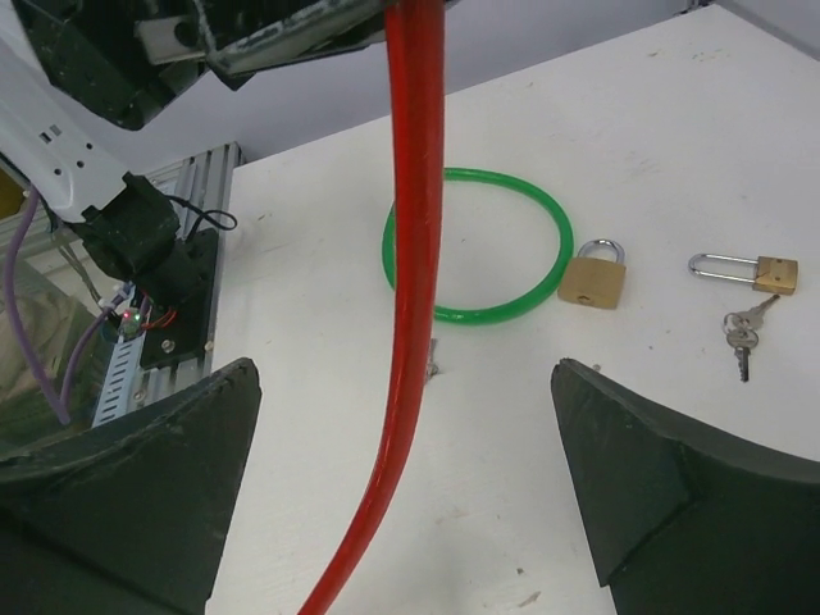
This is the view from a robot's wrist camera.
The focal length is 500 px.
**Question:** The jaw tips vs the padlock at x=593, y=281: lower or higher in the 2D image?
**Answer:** Lower.

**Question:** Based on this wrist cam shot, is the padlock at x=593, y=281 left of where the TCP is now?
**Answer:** No.

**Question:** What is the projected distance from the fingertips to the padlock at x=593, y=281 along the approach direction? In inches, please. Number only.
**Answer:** 8.0

